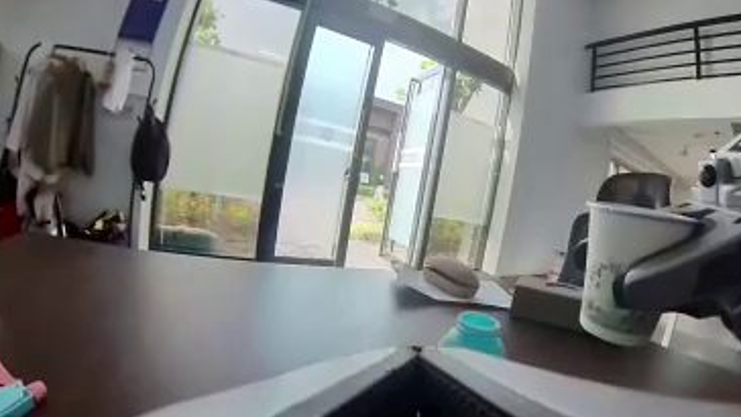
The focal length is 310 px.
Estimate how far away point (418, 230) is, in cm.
321.5
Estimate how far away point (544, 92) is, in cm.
355.5
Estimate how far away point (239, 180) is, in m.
2.414
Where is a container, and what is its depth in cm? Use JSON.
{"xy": [471, 332], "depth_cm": 16.7}
